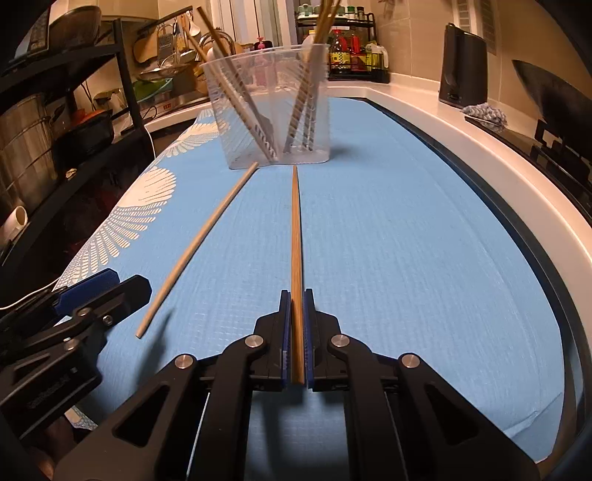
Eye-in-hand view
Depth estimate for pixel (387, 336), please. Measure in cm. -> Around 11.4 cm.
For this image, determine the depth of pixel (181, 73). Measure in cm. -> Around 86.4 cm.
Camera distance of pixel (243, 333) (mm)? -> Around 124 mm.
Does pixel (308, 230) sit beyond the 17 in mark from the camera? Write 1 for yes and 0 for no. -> 0
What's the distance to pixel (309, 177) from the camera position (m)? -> Around 0.252 m.
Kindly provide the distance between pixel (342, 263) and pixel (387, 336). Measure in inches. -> Around 2.4 in.
